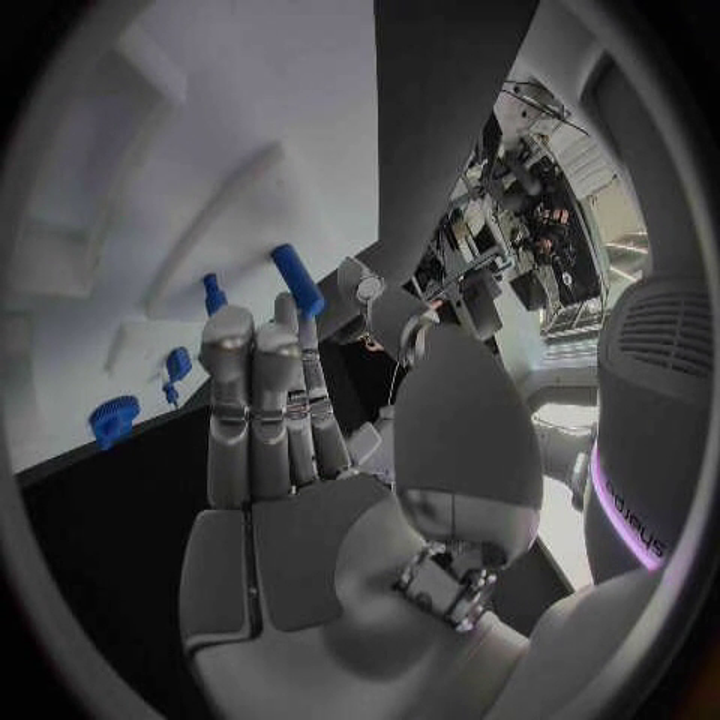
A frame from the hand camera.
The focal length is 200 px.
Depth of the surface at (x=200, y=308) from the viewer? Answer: 121 millimeters.
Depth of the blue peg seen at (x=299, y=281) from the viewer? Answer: 121 millimeters.
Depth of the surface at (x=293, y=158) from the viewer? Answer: 75 millimeters.
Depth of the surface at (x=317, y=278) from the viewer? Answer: 222 millimeters.
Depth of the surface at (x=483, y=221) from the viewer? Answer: 1142 millimeters.
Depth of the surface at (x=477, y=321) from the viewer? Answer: 1155 millimeters.
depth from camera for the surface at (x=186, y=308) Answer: 109 millimeters.
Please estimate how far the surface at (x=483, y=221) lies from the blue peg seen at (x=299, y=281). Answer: 1592 millimeters.
